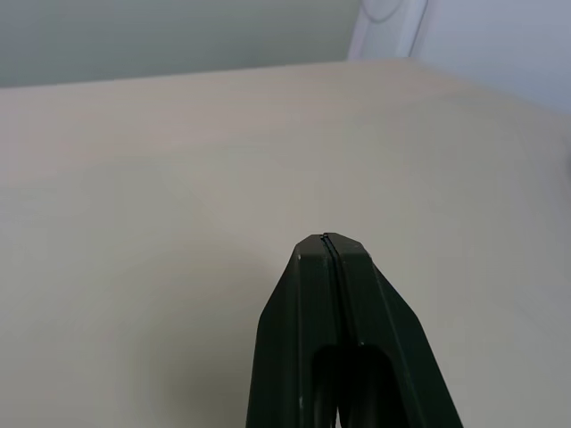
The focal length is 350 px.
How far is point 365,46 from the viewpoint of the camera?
842 millimetres

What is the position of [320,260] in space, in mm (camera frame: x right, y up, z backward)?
(7, -9, -73)

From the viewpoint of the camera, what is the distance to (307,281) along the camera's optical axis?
0.221 ft

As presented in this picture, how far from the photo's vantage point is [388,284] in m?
0.07

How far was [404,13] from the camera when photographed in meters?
0.78

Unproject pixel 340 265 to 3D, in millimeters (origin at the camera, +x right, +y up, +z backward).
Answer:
(11, -10, -71)

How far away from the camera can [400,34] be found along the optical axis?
79.4 cm

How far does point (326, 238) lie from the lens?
8.5cm

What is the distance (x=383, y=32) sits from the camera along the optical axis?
812 millimetres

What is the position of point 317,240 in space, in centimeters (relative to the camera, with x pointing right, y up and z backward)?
(0.7, -0.6, -8.3)

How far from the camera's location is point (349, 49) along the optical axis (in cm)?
82.4

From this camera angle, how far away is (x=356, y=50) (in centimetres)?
85.5

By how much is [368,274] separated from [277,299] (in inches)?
0.73

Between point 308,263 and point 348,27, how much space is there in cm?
86.1
